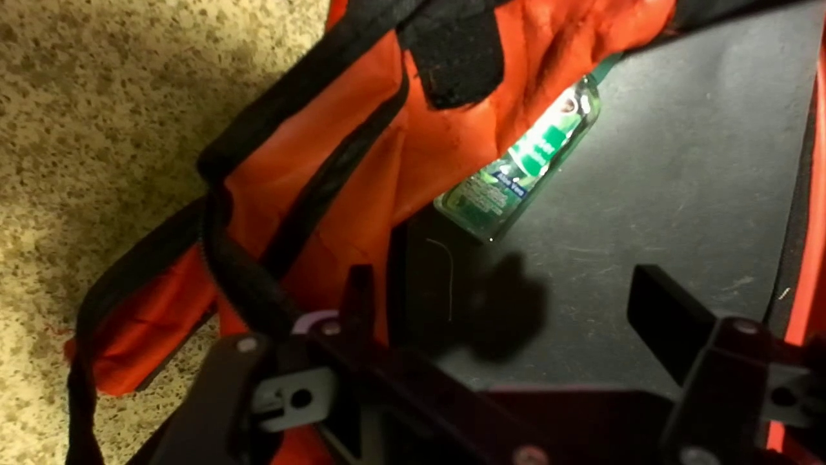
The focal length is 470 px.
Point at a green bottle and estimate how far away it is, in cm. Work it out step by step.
Location: (483, 204)
Edges: (458, 225), (600, 105)
Size in the image = sqrt((600 - 458)^2 + (225 - 105)^2) = 186 px
Physical size ≈ 8.5 cm
Depth = focal length * physical size / size in the image = 470 * 8.5 / 186 = 21.5 cm
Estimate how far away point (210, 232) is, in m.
0.169
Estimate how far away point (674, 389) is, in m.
0.274
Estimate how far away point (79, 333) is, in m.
0.213
